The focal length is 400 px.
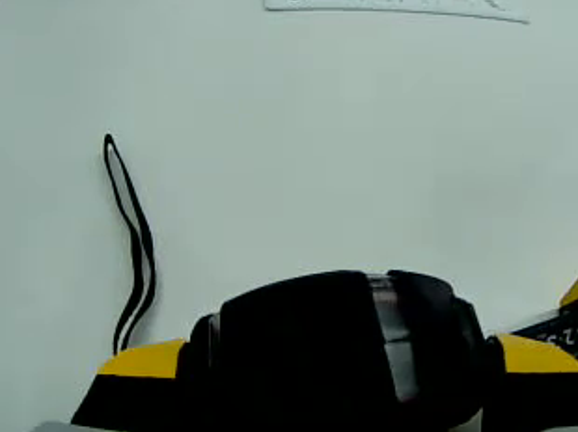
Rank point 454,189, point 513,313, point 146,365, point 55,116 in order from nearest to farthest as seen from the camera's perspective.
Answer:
point 146,365
point 513,313
point 454,189
point 55,116

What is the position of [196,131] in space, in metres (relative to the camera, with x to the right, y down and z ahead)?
(-0.059, -0.052, 0.240)

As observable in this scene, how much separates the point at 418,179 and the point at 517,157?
2.90 inches

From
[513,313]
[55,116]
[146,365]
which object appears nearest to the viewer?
[146,365]

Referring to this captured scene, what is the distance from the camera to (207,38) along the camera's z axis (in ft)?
1.02

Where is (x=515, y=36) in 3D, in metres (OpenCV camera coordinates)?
(0.226, -0.179, 0.318)

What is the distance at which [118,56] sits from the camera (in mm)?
303

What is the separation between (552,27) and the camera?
343 millimetres

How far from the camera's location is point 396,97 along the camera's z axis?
0.832 feet

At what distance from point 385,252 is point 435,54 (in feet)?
0.65

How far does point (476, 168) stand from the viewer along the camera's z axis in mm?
212

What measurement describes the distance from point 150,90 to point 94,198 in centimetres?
10.1

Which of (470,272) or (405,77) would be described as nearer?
(470,272)

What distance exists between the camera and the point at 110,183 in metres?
0.22

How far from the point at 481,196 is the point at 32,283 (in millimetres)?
251

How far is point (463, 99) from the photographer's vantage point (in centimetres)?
25.1

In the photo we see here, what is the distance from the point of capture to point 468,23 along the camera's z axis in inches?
13.06

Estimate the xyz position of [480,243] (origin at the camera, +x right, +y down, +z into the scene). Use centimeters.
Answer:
(9.5, 1.6, 18.2)

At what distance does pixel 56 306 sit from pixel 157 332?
5.9 cm

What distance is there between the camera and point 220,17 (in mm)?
336

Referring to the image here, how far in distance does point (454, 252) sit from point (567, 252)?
0.07m

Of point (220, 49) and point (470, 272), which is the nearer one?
point (470, 272)

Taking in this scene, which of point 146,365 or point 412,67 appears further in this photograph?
point 412,67
